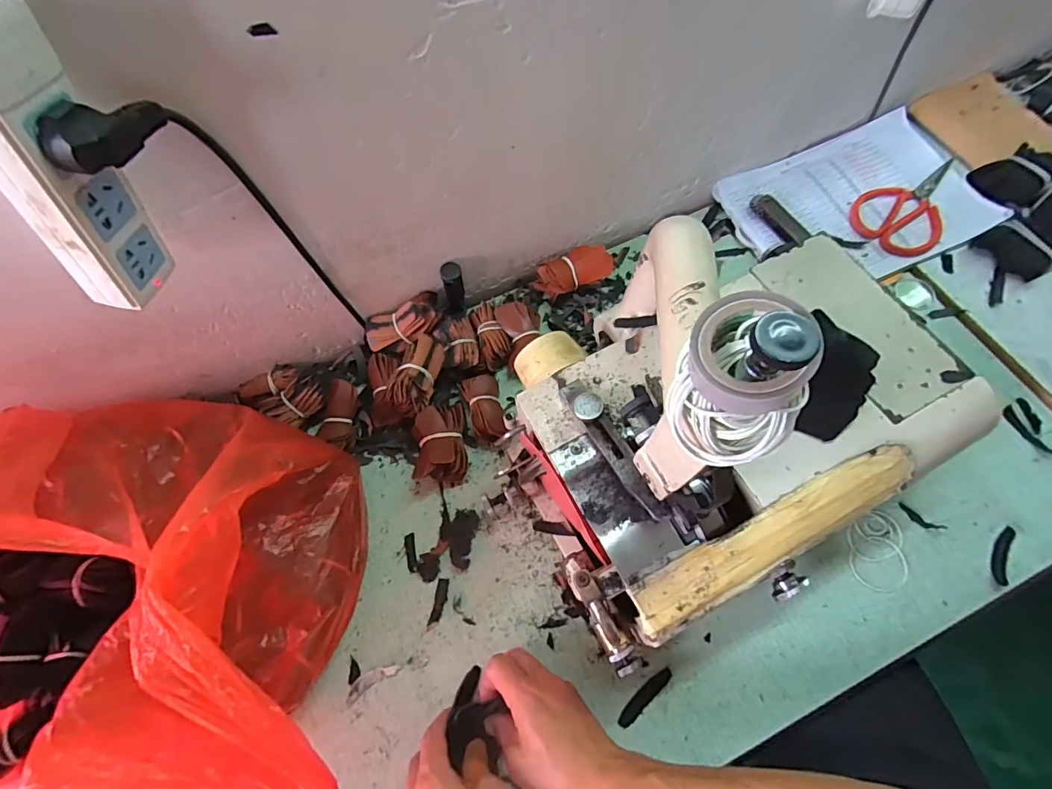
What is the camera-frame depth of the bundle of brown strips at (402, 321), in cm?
55.9
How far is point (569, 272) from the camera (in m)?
0.579
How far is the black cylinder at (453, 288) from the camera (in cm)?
58.0
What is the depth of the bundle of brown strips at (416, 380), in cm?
52.6
